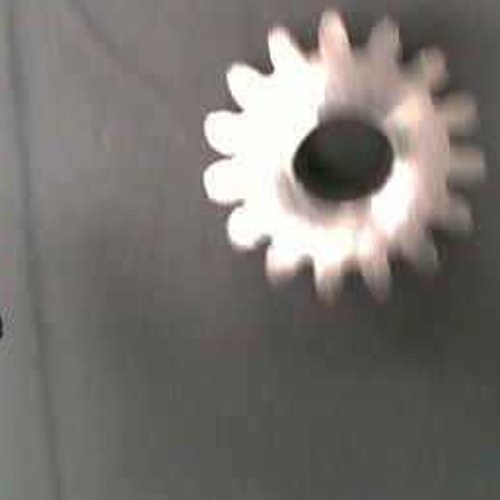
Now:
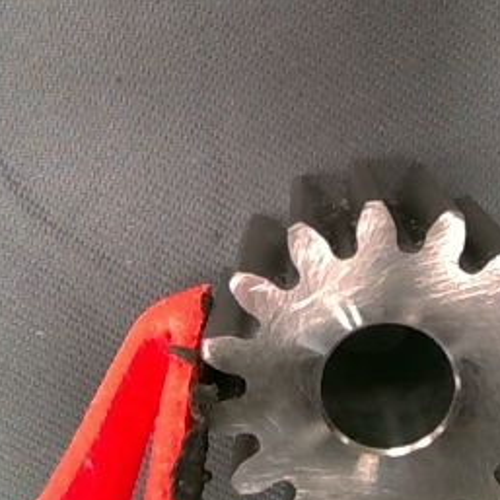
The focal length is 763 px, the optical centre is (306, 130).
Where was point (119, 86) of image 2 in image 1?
out of view
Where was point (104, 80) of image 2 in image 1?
out of view
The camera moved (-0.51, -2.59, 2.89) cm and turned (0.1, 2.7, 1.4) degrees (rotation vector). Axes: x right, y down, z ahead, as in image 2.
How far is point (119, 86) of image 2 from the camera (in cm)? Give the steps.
Match in image 1: out of view, so can't triangulate
Depth ≈ 10.3 cm
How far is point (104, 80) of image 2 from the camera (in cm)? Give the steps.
Match in image 1: out of view, so can't triangulate
Depth ≈ 10.3 cm
